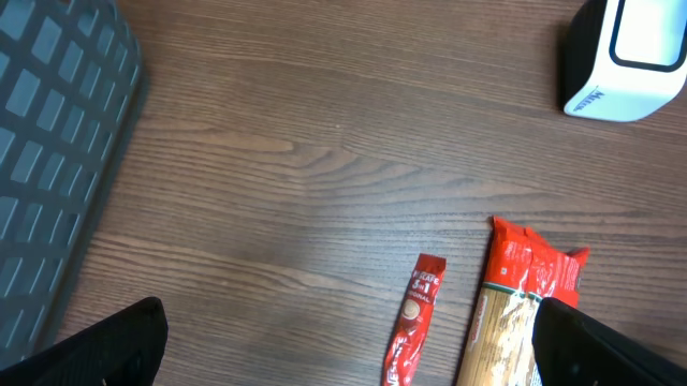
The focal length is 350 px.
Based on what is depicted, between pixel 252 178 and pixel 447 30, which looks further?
pixel 447 30

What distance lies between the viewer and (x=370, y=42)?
1.264 feet

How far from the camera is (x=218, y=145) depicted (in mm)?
349

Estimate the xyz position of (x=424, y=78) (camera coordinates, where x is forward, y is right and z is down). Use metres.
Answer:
(0.379, 0.086, -0.126)

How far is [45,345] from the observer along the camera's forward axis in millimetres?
294

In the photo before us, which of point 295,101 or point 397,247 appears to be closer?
point 397,247

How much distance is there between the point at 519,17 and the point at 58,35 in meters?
0.444

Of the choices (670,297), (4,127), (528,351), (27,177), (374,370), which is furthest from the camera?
(670,297)

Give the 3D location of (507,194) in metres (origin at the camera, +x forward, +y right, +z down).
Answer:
(0.355, 0.165, 0.000)

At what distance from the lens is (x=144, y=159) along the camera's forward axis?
0.342m

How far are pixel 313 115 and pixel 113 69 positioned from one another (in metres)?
0.181

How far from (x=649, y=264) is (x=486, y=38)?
0.293m

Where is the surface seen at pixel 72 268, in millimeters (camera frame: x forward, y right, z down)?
(305, -242, 66)

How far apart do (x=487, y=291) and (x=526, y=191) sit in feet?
0.379

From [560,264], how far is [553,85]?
20.2cm

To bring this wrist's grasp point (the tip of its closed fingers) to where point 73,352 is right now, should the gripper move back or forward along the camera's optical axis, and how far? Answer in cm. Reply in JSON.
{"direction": "back", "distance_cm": 3.0}

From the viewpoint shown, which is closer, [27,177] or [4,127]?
[4,127]

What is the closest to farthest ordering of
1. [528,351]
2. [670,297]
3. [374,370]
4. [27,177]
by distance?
[528,351]
[27,177]
[374,370]
[670,297]

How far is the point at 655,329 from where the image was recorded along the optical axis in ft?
1.094

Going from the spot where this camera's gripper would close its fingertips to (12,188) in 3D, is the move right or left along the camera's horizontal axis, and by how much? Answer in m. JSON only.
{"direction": "left", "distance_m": 0.213}

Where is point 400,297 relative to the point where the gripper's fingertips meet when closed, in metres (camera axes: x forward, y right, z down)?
(0.231, 0.052, 0.063)

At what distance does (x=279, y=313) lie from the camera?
0.318 m

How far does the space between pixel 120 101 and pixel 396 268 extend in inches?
11.79

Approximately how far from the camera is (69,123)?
258 millimetres

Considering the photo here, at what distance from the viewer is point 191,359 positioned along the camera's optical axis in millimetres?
305

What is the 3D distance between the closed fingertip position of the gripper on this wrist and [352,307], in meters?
0.238

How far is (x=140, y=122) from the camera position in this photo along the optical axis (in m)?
0.350
